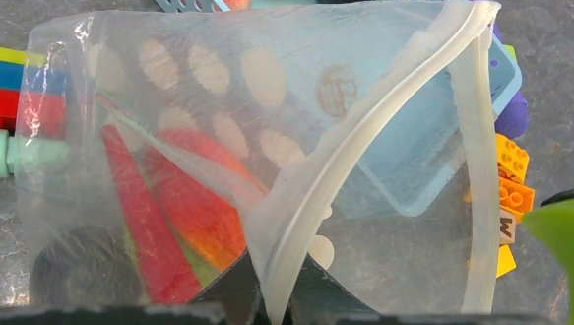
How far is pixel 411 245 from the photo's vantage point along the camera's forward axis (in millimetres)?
399

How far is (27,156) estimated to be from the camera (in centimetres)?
27.3

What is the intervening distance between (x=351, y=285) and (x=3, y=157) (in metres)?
0.277

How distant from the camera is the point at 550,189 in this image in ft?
1.626

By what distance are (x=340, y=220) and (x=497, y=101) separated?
0.172 meters

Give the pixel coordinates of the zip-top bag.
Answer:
[252,138]

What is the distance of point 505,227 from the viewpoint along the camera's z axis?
411mm

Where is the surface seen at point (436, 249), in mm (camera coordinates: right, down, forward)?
(144, 84, 409)

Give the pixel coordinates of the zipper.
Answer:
(371, 118)

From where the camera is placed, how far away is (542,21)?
0.577 m

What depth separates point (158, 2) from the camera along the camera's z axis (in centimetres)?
35.7

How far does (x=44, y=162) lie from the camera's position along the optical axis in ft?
0.920

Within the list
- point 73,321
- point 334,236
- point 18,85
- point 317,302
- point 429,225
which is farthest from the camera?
point 429,225

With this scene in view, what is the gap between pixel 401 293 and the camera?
38.0 cm

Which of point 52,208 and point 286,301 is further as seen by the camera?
point 52,208

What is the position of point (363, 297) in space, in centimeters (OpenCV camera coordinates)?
(6.6, 11.8, 36.5)

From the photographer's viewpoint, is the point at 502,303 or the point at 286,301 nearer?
the point at 286,301

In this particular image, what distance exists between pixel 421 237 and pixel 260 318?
36.2cm

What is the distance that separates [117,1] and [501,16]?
45.7 cm
